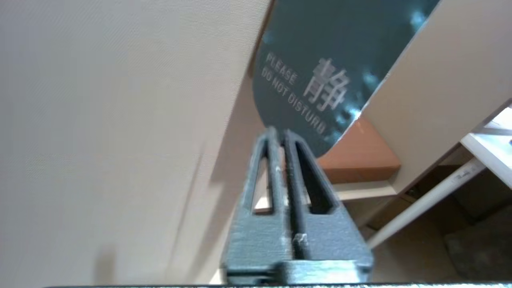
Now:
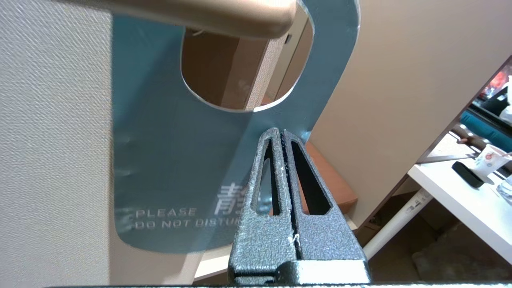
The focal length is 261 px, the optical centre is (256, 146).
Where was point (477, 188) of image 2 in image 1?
out of view
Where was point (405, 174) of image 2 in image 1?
[457, 143]
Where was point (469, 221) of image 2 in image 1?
out of view
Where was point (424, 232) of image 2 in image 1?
[460, 217]
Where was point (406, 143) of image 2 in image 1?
[463, 111]
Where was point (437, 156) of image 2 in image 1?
[495, 128]
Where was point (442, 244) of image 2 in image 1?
[479, 227]
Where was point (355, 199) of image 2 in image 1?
[398, 165]
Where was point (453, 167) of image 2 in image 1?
[510, 142]
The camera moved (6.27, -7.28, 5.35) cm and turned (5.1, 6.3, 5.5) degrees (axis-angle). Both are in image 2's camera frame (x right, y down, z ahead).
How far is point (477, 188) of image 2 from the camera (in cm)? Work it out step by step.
Match in image 1: out of view, so can't triangulate
Estimated depth ≈ 71.6 cm
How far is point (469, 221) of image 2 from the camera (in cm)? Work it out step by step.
Match in image 1: out of view, so can't triangulate
Estimated depth ≈ 61.5 cm
